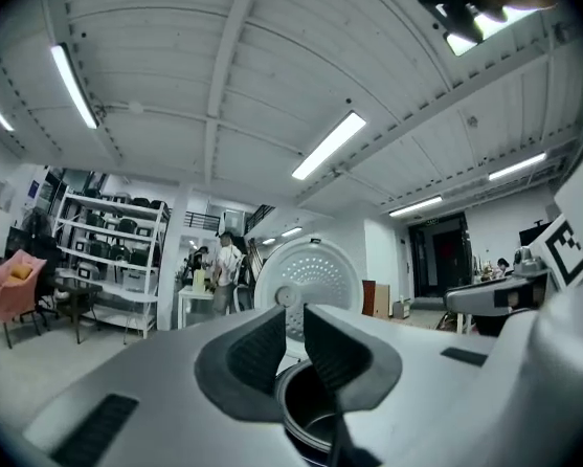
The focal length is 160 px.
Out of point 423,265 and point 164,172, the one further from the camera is point 423,265.
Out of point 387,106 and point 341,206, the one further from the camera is point 341,206.
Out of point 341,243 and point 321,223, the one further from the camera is point 321,223.
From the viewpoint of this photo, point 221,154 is 7.5 ft away.
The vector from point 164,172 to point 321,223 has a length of 13.4 ft.
